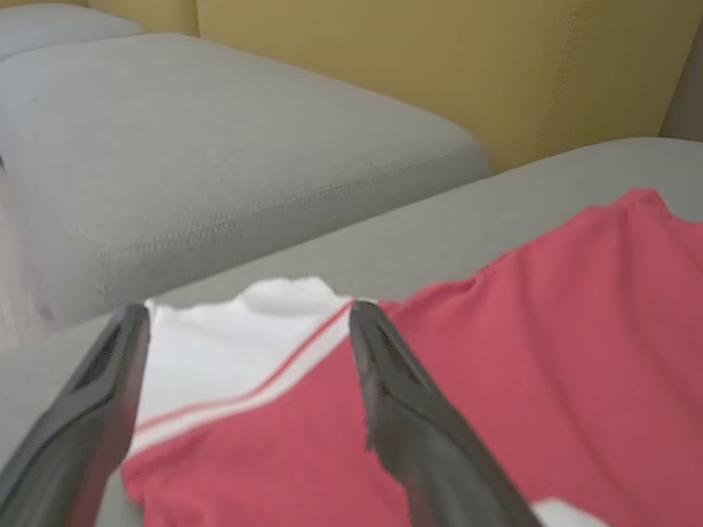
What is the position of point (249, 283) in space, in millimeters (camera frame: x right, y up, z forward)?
(-72, -14, 356)

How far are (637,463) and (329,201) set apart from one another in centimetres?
39.5

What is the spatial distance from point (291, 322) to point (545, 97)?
0.559m

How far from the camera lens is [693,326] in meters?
0.304

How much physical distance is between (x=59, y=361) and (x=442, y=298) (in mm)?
223

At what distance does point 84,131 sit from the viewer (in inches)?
25.28

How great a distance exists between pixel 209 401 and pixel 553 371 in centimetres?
16.4

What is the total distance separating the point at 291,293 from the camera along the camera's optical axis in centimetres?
30.8

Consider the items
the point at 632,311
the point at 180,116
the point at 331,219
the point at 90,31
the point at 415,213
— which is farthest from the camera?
the point at 90,31

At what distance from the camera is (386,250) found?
0.387 m

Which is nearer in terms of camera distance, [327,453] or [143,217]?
[327,453]

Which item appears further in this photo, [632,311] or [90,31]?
[90,31]

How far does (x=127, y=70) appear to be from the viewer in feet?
2.927

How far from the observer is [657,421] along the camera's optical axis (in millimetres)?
242

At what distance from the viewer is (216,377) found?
0.248 m

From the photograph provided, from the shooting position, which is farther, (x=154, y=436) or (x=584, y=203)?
(x=584, y=203)

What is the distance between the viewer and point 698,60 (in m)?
0.843

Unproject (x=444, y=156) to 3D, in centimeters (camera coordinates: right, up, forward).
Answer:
(11.1, 13.1, 66.7)

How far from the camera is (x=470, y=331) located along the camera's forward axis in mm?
282

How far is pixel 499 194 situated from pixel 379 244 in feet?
0.469

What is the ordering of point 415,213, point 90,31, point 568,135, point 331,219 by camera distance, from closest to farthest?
point 415,213 < point 331,219 < point 568,135 < point 90,31

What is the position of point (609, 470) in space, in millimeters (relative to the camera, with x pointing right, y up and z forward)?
(101, -83, 222)

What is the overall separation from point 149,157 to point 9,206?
0.908 m
